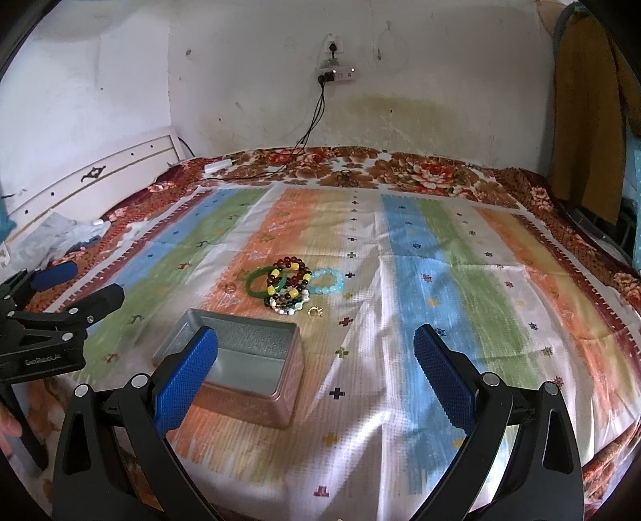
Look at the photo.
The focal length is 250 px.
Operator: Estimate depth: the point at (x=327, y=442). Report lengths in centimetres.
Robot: Roughly 18.4 cm.
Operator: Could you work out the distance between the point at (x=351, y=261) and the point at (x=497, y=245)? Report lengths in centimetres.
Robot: Roughly 40.2 cm.
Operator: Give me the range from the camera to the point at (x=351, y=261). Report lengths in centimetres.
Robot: Roughly 45.8 cm.
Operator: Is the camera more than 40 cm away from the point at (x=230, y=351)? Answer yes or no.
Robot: No.
